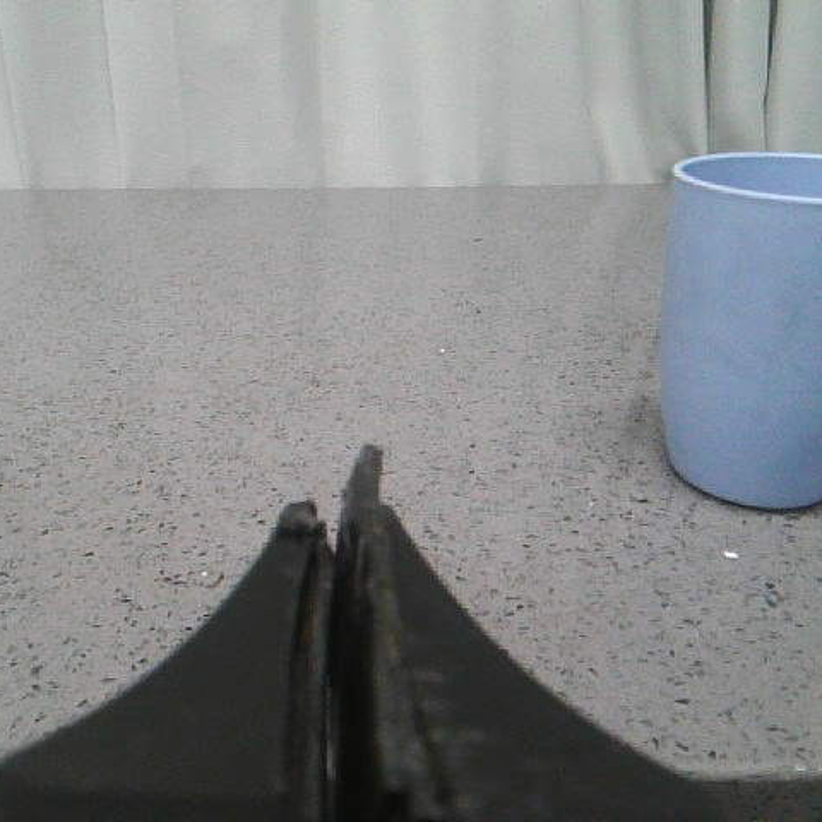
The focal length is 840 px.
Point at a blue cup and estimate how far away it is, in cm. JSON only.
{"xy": [778, 295], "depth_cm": 24.2}
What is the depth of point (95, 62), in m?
0.722
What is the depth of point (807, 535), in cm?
26.8
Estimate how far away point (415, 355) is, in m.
0.408
